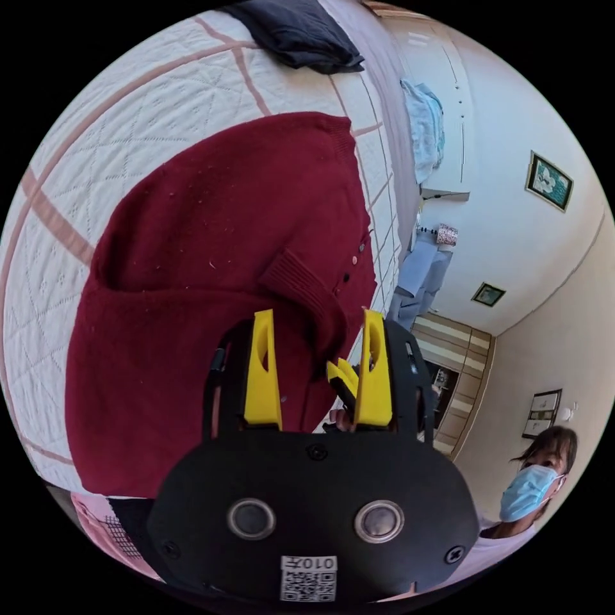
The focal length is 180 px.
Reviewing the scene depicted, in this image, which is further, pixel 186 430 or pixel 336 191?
pixel 336 191

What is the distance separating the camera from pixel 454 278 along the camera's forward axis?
211.4cm

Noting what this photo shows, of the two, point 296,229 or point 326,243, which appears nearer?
point 296,229

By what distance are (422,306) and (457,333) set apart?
4.132ft

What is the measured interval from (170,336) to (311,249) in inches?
6.75

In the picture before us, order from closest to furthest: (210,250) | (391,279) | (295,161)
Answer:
(210,250) < (295,161) < (391,279)

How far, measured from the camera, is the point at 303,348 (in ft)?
0.801

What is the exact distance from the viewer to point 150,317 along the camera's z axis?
7.9 cm

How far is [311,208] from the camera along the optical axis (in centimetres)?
18.3

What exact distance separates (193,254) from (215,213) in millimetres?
33

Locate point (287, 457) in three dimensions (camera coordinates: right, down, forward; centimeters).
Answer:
(-0.7, 4.4, 4.4)

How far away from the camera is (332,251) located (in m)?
0.245

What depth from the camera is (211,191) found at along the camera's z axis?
95 mm

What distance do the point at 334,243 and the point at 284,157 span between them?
0.136 meters

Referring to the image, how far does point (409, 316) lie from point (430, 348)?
969 millimetres

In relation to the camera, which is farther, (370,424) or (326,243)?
(326,243)

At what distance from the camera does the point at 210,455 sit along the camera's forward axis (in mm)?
42

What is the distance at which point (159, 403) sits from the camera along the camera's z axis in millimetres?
94

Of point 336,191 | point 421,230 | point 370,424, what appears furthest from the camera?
point 421,230

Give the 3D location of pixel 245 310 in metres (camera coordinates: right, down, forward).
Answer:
(-0.056, -0.003, 0.150)

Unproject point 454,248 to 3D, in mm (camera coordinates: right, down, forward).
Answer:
(1777, -798, 1689)

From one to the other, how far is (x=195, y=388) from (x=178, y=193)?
0.142 meters

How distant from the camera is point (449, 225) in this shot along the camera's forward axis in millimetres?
1453
